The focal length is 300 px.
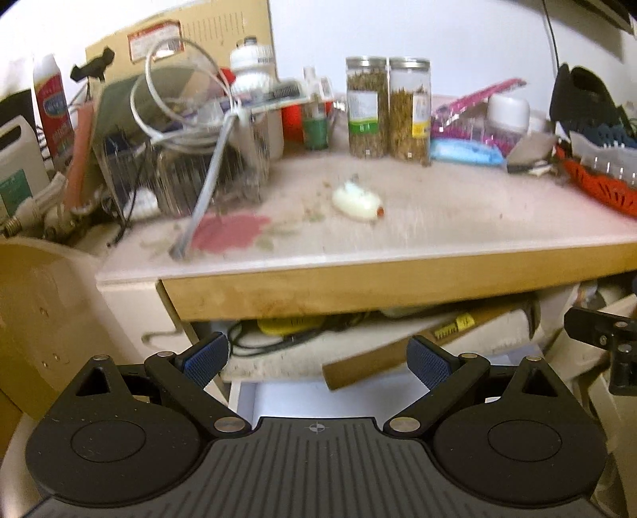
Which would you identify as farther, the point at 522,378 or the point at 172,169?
the point at 172,169

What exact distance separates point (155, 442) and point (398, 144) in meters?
0.411

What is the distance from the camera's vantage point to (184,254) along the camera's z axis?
0.710ft

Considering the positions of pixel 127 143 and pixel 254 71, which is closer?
pixel 127 143

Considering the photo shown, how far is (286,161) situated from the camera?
40.7 cm

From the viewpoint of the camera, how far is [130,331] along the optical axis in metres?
0.245

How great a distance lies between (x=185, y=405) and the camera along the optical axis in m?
0.066

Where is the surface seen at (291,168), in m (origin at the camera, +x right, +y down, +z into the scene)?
(-0.032, -0.131, 0.376)

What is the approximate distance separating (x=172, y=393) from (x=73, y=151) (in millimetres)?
284

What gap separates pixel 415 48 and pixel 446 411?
59.7 centimetres

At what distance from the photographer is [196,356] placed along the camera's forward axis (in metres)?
0.107

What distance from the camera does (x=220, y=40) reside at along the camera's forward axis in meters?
0.389

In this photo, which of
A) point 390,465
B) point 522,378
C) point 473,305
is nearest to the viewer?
point 390,465

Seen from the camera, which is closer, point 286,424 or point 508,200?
point 286,424

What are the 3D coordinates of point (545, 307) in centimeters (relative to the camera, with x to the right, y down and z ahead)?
(32.1, 5.5, 32.1)

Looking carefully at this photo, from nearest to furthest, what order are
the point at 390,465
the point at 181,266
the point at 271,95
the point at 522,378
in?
the point at 390,465 < the point at 522,378 < the point at 181,266 < the point at 271,95

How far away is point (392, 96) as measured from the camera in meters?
0.339

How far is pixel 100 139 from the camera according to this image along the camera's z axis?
23.1cm

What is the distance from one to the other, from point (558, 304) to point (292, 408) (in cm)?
38.8

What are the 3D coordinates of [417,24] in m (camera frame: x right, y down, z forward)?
(0.191, -0.459, 0.392)

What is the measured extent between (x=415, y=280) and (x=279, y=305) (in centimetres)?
10.9

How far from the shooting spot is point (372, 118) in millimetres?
357

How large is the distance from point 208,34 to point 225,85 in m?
0.222
